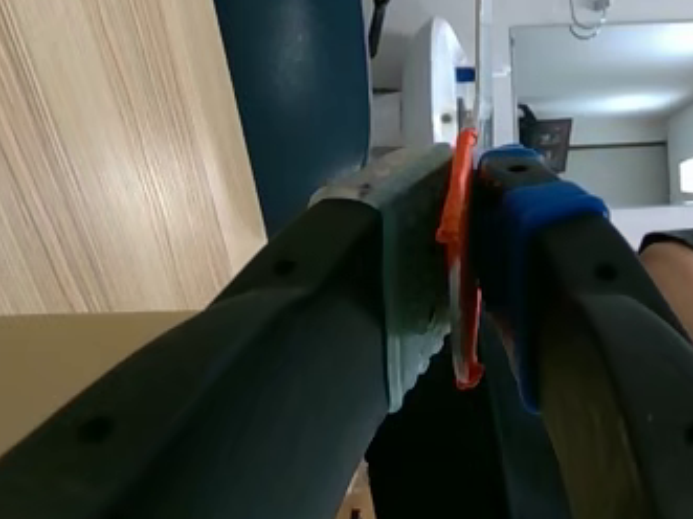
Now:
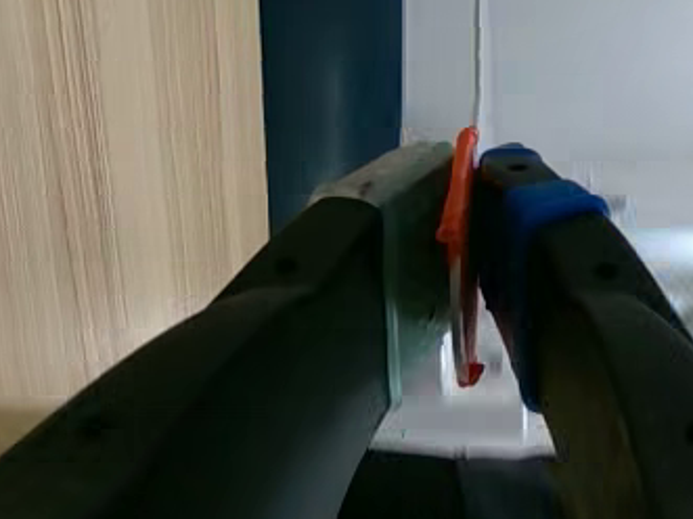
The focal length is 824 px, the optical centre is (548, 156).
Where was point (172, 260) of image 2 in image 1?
[121, 120]
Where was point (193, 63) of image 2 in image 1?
out of view
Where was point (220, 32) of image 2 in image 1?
out of view
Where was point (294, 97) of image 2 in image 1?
out of view
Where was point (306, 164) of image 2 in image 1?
out of view
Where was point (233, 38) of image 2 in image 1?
out of view
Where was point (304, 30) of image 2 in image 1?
out of view
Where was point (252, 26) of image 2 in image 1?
out of view
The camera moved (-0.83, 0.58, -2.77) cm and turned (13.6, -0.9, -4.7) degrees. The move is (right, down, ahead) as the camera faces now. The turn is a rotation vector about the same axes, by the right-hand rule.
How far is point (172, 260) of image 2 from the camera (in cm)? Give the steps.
Match in image 1: (121, 120)
Lens distortion: small
Without the rotation = (121, 120) rotated by (-13.6, 0.9, 4.7) degrees = (128, 282)
Shift in x = 128 - 172 = -44 px
Pixels from centre = 128 - 548 = -420 px
Depth = (focal length · move right - pixels from centre · move ahead) / shift = (824 · (-0.83) - (-420) · (-2.77)) / (-44) = (-683.92 - 1163.4) / (-44) = -1847.32 / (-44) = 42.0 cm
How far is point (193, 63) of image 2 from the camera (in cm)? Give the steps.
Match in image 1: out of view, so can't triangulate
Estimated depth ≈ 40.8 cm
